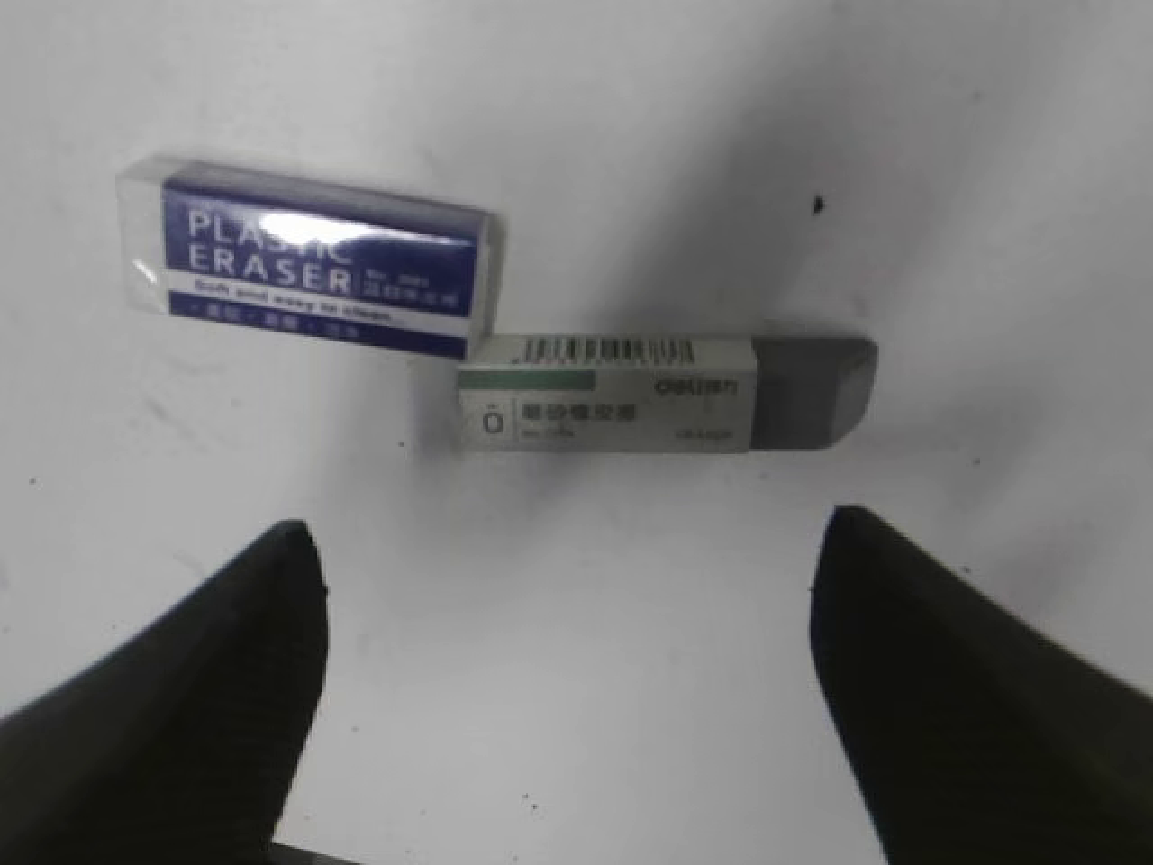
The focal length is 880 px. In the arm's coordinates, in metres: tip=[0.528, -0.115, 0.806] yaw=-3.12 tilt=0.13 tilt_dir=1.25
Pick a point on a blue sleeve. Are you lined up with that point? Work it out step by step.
Blue sleeve: pixel (316, 258)
Going straight down, the gripper lands at: (576, 464)
Gap right in the image ≈ -0.036 m
Gap up in the image ≈ 0.036 m
Image right, in the arm's axes = (cos(yaw), sin(yaw)) = (cos(-3.12), sin(-3.12)) = (-1.000, -0.022)
Image up, in the arm's axes = (-sin(yaw), cos(yaw)) = (0.022, -1.000)
Move = gap right × image right + gap up × image up = -0.036 × (-1.000, -0.022) + 0.036 × (0.022, -1.000) = (0.037, -0.035) m
Target = tip + move = (0.528, -0.115) + (0.037, -0.035) = (0.565, -0.150) m
Distance to move = √(0.037² + (-0.035)²) = 0.051 m
Lined up (within 0.02 m)? 0.051 ≥ 0.02, so no
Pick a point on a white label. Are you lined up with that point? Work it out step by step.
White label: pixel (667, 399)
Going straight down, the gripper lands at: (576, 464)
Gap right in the image ≈ 0.014 m
Gap up in the image ≈ 0.013 m
Image right, in the arm's axes = (cos(yaw), sin(yaw)) = (cos(-3.12), sin(-3.12)) = (-1.000, -0.022)
Image up, in the arm's axes = (-sin(yaw), cos(yaw)) = (0.022, -1.000)
Move = gap right × image right + gap up × image up = 0.014 × (-1.000, -0.022) + 0.013 × (0.022, -1.000) = (-0.014, -0.013) m
Target = tip + move = (0.528, -0.115) + (-0.014, -0.013) = (0.514, -0.128) m
Distance to move = √((-0.014)² + (-0.013)²) = 0.019 m
Lined up (within 0.02 m)? 0.019 < 0.02, so yes
